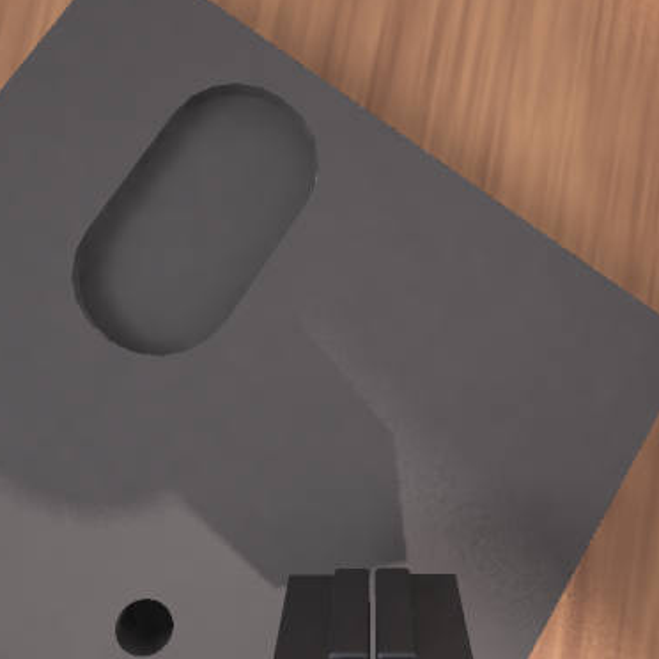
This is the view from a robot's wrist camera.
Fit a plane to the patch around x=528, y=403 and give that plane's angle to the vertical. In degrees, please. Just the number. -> 90
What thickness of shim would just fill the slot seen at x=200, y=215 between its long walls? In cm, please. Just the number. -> 4
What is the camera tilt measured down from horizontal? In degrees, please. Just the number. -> 81
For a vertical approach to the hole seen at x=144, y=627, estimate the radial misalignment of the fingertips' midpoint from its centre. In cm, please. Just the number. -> 5
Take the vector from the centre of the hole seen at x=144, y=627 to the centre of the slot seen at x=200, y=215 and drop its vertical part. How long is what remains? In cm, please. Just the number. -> 10
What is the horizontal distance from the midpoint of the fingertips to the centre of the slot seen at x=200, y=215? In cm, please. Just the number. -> 10
